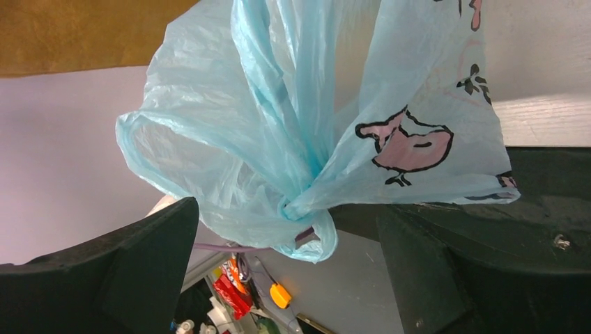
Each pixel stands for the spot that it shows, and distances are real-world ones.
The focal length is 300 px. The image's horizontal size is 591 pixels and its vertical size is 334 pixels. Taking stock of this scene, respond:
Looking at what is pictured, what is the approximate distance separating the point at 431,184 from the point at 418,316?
0.214 ft

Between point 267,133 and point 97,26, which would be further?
point 97,26

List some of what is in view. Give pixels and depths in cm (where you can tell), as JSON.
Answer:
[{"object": "knot", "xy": [301, 207], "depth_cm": 14.8}, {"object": "bag", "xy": [293, 97]}]

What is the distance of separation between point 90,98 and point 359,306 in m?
0.666

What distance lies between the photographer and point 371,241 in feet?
1.314

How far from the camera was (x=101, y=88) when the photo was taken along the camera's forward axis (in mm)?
637

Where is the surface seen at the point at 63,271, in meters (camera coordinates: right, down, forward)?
(-0.047, 0.021, 0.061)

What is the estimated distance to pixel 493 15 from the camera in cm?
20.0

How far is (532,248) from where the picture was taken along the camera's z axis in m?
0.244

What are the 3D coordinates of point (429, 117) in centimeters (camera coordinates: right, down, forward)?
(6.8, -2.5, 15.0)

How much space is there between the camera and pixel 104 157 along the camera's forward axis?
651 mm

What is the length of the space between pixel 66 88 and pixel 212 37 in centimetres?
59.1

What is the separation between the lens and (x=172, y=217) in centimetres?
11.6

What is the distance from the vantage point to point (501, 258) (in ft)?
0.244

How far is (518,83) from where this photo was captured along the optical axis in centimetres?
20.6

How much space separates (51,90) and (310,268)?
0.615 metres

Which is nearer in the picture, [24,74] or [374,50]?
[374,50]

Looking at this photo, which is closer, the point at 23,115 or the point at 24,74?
the point at 24,74
